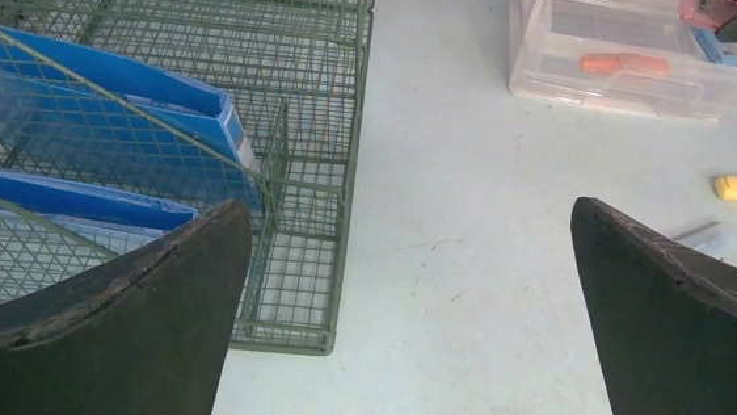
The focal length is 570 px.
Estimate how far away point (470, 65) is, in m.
0.62
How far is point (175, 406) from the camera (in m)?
0.10
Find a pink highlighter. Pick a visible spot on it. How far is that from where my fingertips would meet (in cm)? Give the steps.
Where the fingertips would meet: at (407, 210), depth ≈ 14.9 cm
Pink highlighter: at (710, 9), depth ≈ 40.4 cm
Ahead = object depth - fingertip depth = 40.4 - 14.9 = 25.5 cm
Right of the fingertips ≈ 21.6 cm
Down from the fingertips ≈ -11.4 cm
Straight-line distance = sqrt(ahead^2 + right^2 + down^2) = sqrt(25.5^2 + 21.6^2 + (-11.4)^2) = 35.3 cm
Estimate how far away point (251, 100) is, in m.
0.56
